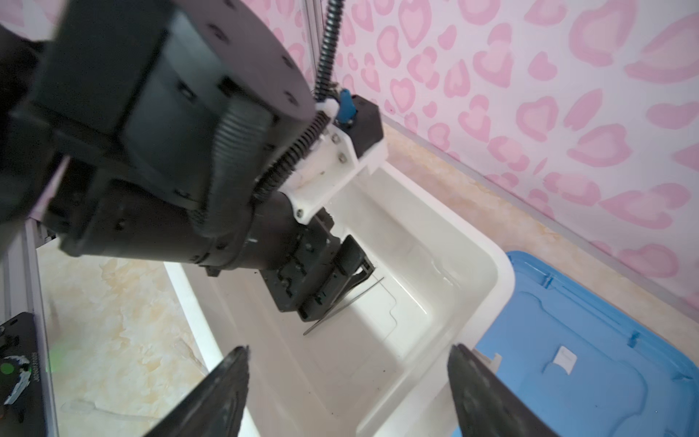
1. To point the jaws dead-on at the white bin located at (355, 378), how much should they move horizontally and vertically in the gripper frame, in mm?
The alignment correction needed for the white bin located at (355, 378) in gripper coordinates is 13 mm right and 225 mm down.
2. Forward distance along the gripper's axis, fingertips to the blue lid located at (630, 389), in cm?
The blue lid located at (630, 389) lies ahead of the gripper tips, along the gripper axis, by 10.9 cm.
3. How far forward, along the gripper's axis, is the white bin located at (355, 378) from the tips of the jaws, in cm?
The white bin located at (355, 378) lies ahead of the gripper tips, along the gripper axis, by 13.2 cm.
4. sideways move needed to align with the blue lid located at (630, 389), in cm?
For the fingers to line up with the blue lid located at (630, 389), the hand should shift 33.9 cm right.
